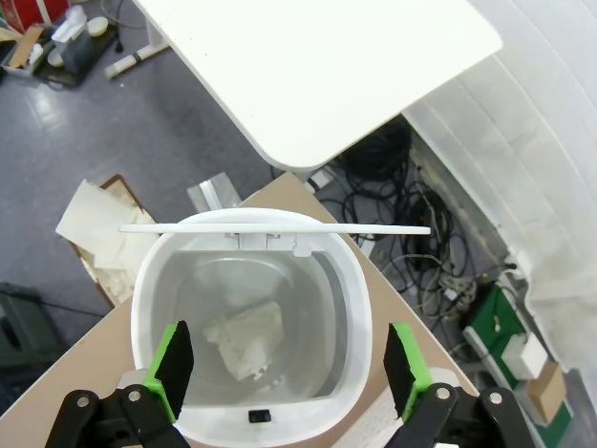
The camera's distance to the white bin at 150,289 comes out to 0.171 m.
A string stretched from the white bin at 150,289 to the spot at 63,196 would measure 1.222 m.
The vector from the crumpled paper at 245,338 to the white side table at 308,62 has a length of 0.328 m.
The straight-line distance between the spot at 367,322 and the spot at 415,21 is 0.514 m.
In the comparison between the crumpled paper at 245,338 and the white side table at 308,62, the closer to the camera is the crumpled paper.
